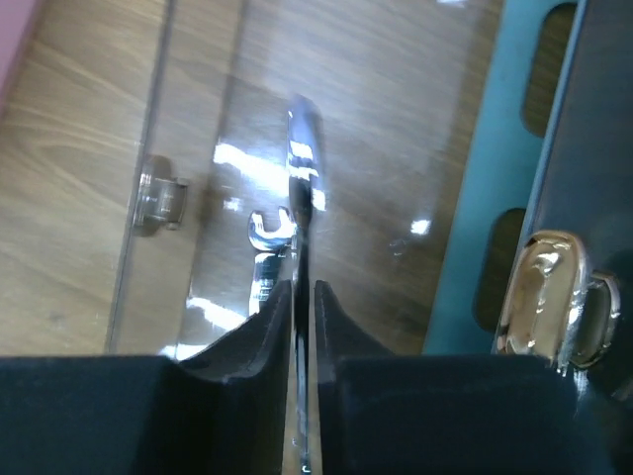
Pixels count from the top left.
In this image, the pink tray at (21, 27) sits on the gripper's left.
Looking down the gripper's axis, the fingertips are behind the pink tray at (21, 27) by 5 in.
